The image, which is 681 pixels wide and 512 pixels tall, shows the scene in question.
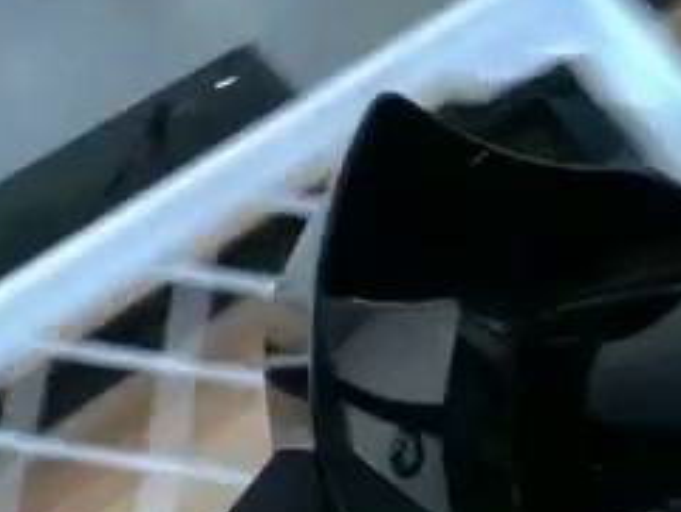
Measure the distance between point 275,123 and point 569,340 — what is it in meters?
0.112

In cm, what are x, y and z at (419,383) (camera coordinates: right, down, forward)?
(1.2, 2.0, 14.2)

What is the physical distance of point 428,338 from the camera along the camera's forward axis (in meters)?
0.146

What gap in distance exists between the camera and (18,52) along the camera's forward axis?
127.3cm

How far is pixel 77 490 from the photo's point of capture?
0.334 m

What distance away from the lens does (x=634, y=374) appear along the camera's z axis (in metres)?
0.151

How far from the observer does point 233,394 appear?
0.364 m

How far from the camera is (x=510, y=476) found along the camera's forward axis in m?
0.148

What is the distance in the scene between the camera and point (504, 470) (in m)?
0.148

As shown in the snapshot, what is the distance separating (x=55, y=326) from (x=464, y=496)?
11.1 centimetres

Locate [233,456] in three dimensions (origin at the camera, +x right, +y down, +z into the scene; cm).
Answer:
(-4.3, 7.9, 35.4)

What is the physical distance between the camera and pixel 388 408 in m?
0.138

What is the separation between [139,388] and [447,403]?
233mm

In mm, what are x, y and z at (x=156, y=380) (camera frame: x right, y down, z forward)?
(-74, 50, 358)

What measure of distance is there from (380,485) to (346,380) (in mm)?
40

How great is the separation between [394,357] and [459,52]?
0.463ft

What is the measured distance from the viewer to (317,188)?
0.802 ft

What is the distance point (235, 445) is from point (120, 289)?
6.10 inches
